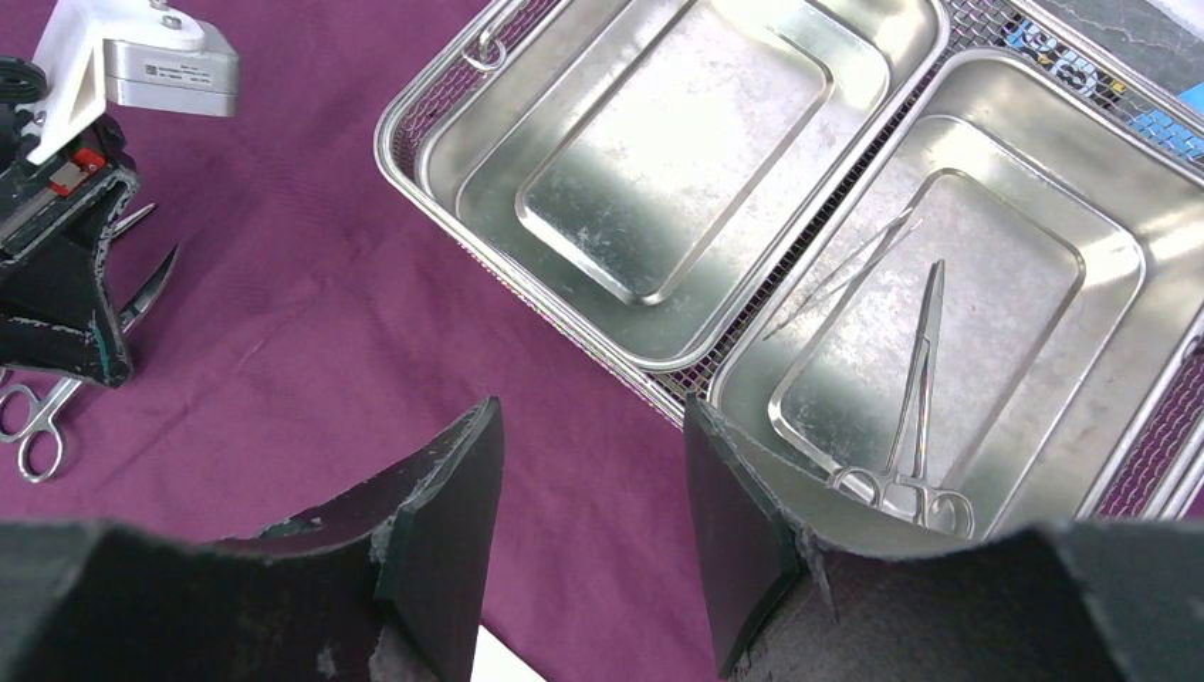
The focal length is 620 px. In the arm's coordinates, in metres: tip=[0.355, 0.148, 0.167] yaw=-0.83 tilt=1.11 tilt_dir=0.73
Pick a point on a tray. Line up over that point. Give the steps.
Tray: pixel (1021, 192)
Where the gripper would land: (584, 446)
Gap right in the image ≈ 0.230 m
Gap up in the image ≈ 0.133 m
Image right, in the arm's axes = (cos(yaw), sin(yaw)) = (cos(-0.83), sin(-0.83)) = (0.675, -0.738)
Image up, in the arm's axes = (-sin(yaw), cos(yaw)) = (0.738, 0.675)
Move = gap right × image right + gap up × image up = 0.230 × (0.675, -0.738) + 0.133 × (0.738, 0.675) = (0.253, -0.080) m
Goal = tip + move = (0.355, 0.148) + (0.253, -0.080) = (0.608, 0.068) m
Length of the move = √(0.253² + (-0.080)²) = 0.265 m
Lined up to begin with (within 0.02 m)? 0.265 ≥ 0.02, so no
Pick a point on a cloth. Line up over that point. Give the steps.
Cloth: pixel (332, 333)
Where the gripper would land: (584, 446)
Gap right in the image ≈ -0.127 m
Gap up in the image ≈ 0.055 m
Image right, in the arm's axes = (cos(yaw), sin(yaw)) = (cos(-0.83), sin(-0.83)) = (0.675, -0.738)
Image up, in the arm's axes = (-sin(yaw), cos(yaw)) = (0.738, 0.675)
Move = gap right × image right + gap up × image up = -0.127 × (0.675, -0.738) + 0.055 × (0.738, 0.675) = (-0.045, 0.131) m
Goal = tip + move = (0.355, 0.148) + (-0.045, 0.131) = (0.310, 0.279) m
Length of the move = √((-0.045)² + 0.131²) = 0.139 m
Lined up to begin with (within 0.02 m)? 0.139 ≥ 0.02, so no
